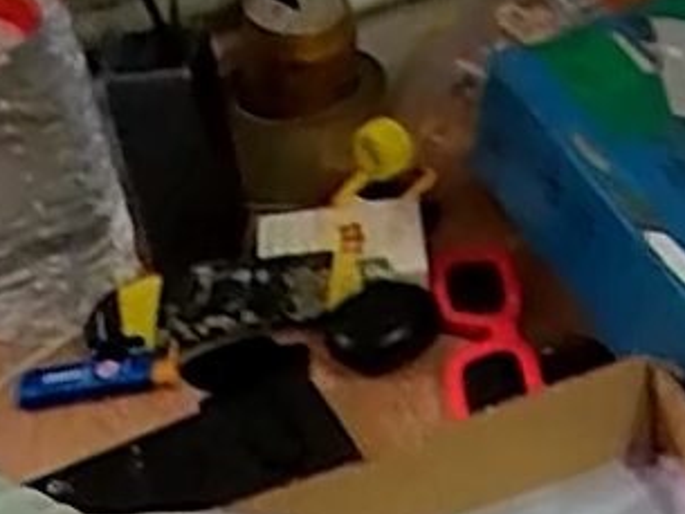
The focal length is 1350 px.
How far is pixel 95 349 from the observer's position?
693 millimetres

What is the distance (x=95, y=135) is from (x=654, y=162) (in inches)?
11.75

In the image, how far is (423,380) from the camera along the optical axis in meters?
0.653

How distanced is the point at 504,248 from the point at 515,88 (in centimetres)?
12.1

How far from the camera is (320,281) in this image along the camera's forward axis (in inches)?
26.50

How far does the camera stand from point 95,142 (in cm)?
71.2

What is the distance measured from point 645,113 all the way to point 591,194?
5.1 centimetres

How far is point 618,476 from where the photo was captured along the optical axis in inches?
22.45

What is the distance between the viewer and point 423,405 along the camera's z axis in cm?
63.9

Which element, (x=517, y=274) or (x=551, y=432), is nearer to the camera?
(x=551, y=432)

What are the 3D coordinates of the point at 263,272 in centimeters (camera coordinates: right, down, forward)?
(-3.9, 0.8, 67.7)

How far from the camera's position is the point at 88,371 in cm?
67.6

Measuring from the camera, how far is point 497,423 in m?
0.548

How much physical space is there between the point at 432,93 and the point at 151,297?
209mm

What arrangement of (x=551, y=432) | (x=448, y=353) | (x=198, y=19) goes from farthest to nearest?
(x=198, y=19) > (x=448, y=353) > (x=551, y=432)

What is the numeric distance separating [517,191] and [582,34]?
7.9 centimetres

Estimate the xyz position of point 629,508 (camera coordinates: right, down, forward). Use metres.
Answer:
(0.117, 0.102, 0.556)

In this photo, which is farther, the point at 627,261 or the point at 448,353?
the point at 448,353

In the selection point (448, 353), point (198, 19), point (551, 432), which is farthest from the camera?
point (198, 19)

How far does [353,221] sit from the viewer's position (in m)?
0.714

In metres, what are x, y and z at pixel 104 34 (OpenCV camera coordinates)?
(-0.125, -0.117, 0.702)

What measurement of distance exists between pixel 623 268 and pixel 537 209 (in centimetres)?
7.0
